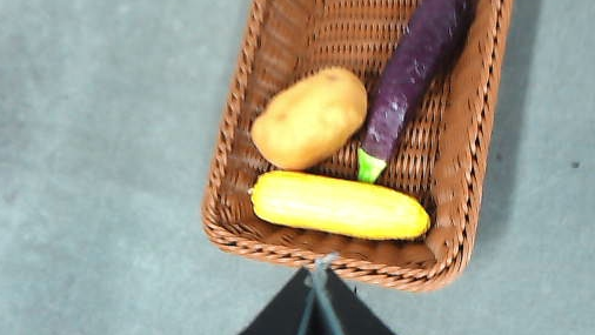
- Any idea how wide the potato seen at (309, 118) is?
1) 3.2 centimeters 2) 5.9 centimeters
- 2)
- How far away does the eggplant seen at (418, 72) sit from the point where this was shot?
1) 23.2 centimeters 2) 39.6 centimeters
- 2)
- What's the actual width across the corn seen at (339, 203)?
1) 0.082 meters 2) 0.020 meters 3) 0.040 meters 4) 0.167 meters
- 3)
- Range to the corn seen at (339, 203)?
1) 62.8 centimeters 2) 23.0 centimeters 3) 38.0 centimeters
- 3)
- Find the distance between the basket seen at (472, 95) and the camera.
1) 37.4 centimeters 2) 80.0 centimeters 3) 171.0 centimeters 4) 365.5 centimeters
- 1)
